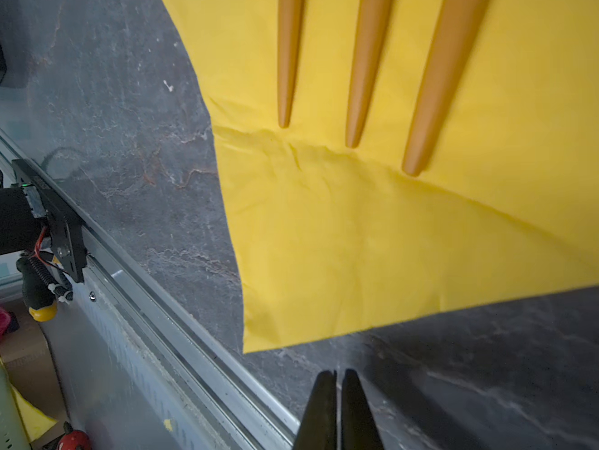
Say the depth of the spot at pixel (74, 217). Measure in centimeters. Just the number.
30.9

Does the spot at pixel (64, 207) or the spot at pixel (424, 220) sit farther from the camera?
spot at pixel (64, 207)

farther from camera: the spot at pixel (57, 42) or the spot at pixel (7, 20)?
spot at pixel (7, 20)

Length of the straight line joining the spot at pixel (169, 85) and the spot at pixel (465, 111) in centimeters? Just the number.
13.4

